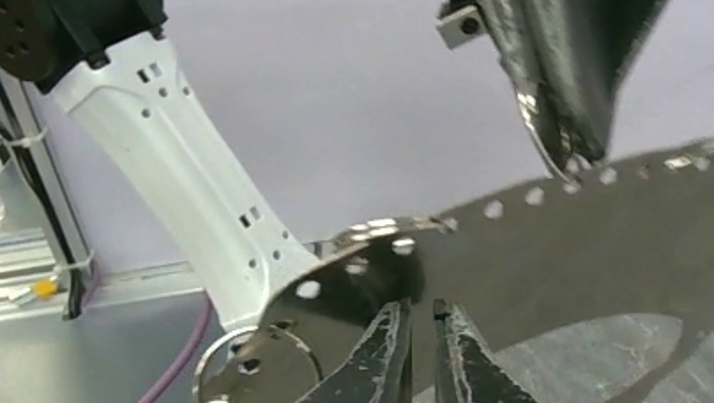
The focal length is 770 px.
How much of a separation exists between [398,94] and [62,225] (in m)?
0.364

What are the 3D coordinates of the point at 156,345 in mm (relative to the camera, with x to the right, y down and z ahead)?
(-187, 136, 736)

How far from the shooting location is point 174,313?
0.778m

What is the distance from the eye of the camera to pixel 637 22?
19.7 centimetres

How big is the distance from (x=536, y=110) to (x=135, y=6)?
36.0cm

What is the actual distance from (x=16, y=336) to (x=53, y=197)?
143 millimetres

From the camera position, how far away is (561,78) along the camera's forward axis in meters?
0.159

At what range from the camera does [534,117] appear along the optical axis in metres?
0.162

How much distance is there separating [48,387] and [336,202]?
331 mm

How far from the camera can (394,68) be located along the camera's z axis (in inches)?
30.03

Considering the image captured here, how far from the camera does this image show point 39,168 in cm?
77.3

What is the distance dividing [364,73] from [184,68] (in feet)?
0.568

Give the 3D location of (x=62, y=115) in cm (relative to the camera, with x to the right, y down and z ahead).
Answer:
(-28.1, -8.2, 77.0)

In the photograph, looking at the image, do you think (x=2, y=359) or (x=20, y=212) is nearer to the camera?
(x=2, y=359)

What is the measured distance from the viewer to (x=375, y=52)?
29.76 inches

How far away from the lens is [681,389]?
0.579 meters

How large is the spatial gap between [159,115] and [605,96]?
13.61 inches

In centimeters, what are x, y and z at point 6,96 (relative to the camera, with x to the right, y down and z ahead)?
(-31.9, -9.6, 73.7)

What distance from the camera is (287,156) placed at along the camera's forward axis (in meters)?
0.807
